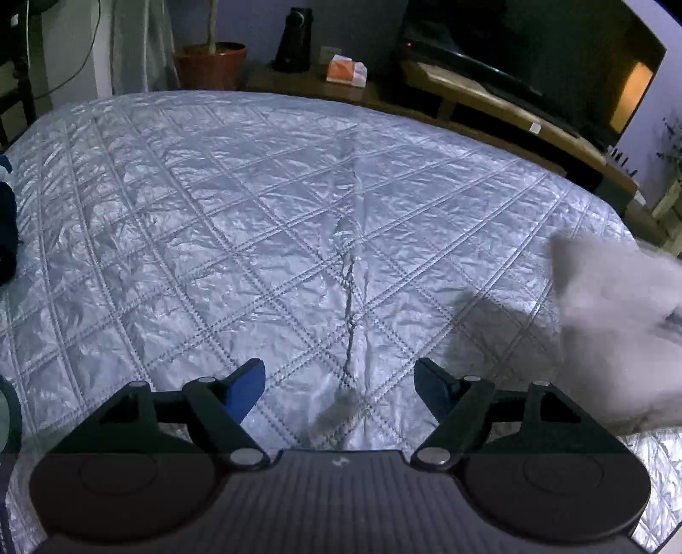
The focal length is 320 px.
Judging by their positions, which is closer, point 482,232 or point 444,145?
point 482,232

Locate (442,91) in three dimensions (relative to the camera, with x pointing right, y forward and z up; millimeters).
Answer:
(299, 757, 576)

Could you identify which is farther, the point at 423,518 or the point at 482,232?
the point at 482,232

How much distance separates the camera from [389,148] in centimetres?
37.6

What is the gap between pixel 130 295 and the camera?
7.64 inches

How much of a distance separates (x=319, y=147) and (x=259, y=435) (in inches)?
12.18

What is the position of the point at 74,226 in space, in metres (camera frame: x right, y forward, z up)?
(-0.248, 0.217, 0.060)

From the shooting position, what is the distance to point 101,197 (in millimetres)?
243

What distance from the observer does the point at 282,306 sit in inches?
8.49

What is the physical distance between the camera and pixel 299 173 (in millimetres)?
308

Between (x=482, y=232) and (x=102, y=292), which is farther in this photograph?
(x=482, y=232)

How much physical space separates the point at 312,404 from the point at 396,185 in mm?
247

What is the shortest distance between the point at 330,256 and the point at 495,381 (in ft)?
0.525

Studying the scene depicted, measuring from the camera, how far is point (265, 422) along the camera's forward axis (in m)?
0.168

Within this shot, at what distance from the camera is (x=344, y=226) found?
10.70 inches

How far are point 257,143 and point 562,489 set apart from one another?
0.380m

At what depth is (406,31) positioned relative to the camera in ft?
2.406
